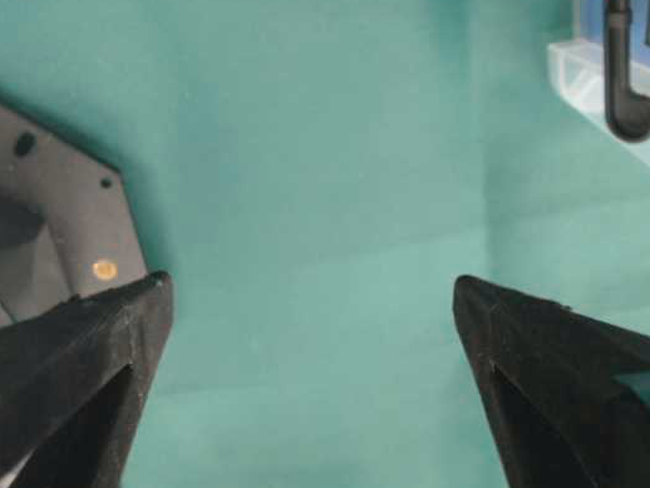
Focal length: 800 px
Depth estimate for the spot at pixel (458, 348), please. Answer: 45.9 centimetres
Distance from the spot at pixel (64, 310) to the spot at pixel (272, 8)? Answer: 26.4 centimetres
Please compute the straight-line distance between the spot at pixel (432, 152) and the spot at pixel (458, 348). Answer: 12.0 centimetres
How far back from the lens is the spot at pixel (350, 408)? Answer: 46.9 centimetres
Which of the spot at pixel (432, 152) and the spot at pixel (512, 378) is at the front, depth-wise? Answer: the spot at pixel (512, 378)
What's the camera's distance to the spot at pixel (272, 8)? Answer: 36.8 centimetres
